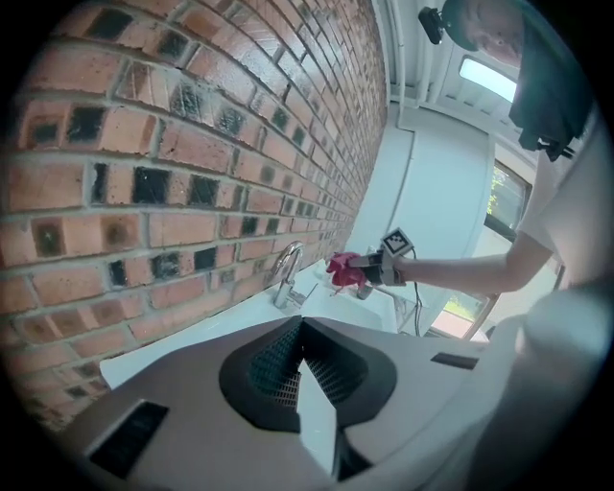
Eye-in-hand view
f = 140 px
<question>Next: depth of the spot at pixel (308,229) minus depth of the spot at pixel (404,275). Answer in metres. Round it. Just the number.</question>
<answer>0.25</answer>
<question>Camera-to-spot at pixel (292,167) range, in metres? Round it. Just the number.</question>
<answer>0.35</answer>
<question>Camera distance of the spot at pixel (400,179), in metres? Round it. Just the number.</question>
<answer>1.37</answer>
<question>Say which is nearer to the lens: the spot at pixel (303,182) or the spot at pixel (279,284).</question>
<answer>spot at pixel (303,182)</answer>
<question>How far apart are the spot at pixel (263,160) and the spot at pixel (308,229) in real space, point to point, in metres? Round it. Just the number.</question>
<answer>0.36</answer>
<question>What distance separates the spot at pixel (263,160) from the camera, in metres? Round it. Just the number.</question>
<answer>0.27</answer>
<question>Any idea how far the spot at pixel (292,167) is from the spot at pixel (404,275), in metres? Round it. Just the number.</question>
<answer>0.42</answer>
